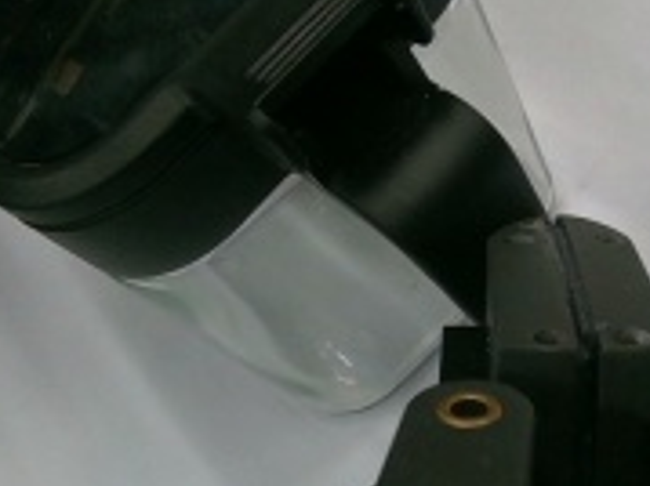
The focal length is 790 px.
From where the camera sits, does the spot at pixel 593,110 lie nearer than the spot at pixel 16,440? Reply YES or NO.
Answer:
YES.
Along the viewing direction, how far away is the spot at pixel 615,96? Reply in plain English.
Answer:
From where the picture was taken, the spot at pixel 615,96 is about 17.6 centimeters away.
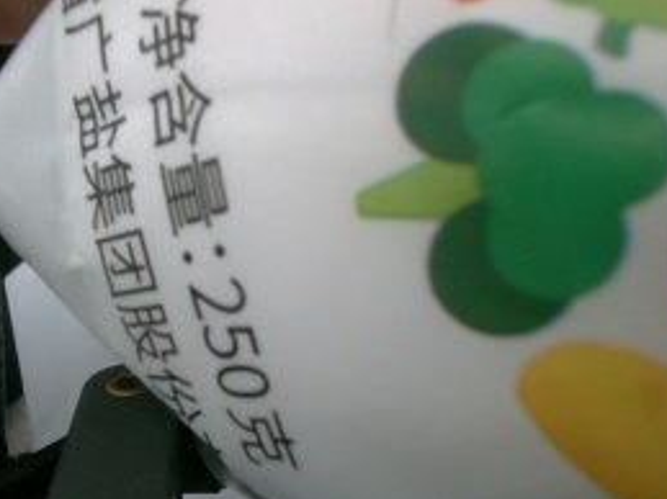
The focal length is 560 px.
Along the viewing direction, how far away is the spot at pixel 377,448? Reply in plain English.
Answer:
From where the picture was taken, the spot at pixel 377,448 is about 6.0 centimeters away.
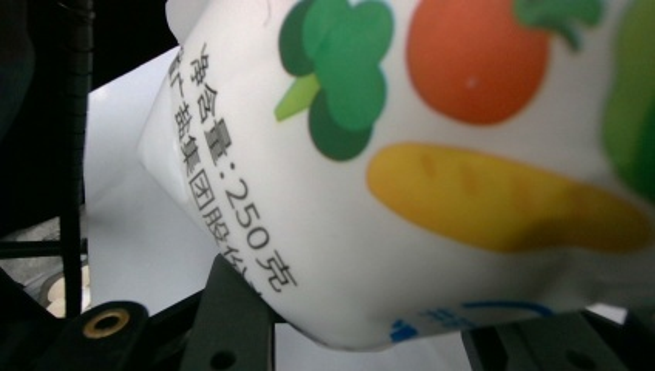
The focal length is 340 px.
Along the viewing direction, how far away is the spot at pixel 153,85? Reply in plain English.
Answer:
From where the picture was taken, the spot at pixel 153,85 is about 30.5 centimeters away.
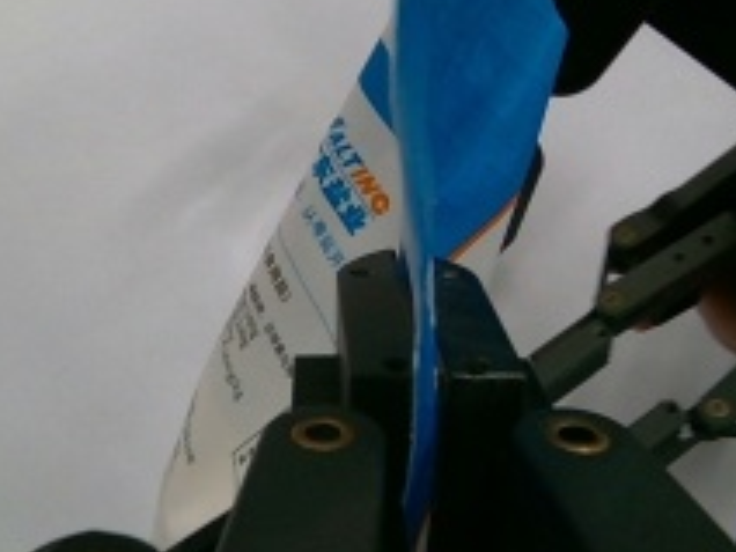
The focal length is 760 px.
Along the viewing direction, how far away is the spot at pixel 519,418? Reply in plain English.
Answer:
From where the picture was taken, the spot at pixel 519,418 is about 8.0 centimeters away.
